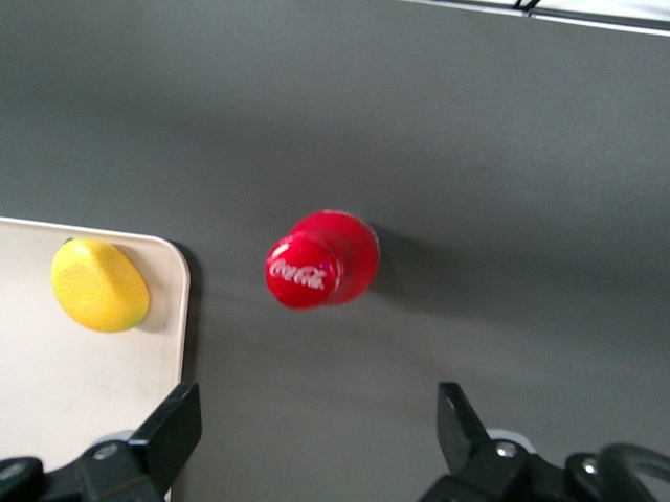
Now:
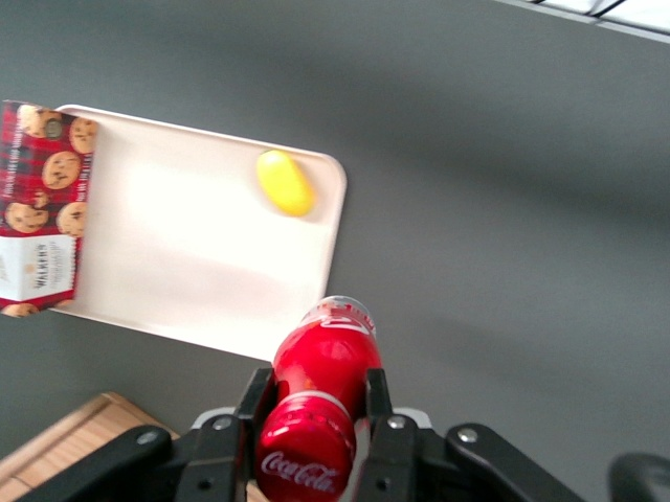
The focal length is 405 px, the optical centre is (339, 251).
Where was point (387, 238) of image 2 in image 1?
[262, 348]
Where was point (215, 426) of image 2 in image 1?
on the gripper
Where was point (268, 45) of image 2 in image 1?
[73, 88]
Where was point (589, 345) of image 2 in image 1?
hidden
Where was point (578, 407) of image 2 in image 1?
out of view
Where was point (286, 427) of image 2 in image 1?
moved
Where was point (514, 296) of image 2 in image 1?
hidden
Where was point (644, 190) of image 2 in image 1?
[636, 252]
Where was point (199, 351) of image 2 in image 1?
out of view
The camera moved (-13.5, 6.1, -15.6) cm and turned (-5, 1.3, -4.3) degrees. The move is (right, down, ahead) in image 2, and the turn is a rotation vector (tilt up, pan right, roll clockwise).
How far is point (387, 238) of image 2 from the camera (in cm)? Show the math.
In image 1: (262, 348)
Lens distortion: small
Without the rotation = (262, 348) rotated by (5, -1.3, 4.3) degrees = (248, 305)
Disparity in x = 248 - 387 = -139 px
Pixels from centre = 248 - 339 = -91 px
Depth = (focal length * move right - pixels from centre * move ahead) / disparity = (405 * (-13.5) - (-91) * (-15.6)) / (-139) = (-5467.5 - 1419.6) / (-139) = -6887.1 / (-139) = 49.5 cm
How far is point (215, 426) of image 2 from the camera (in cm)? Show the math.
In image 1: it moves with the camera, so can't triangulate
Depth: about 10.9 cm
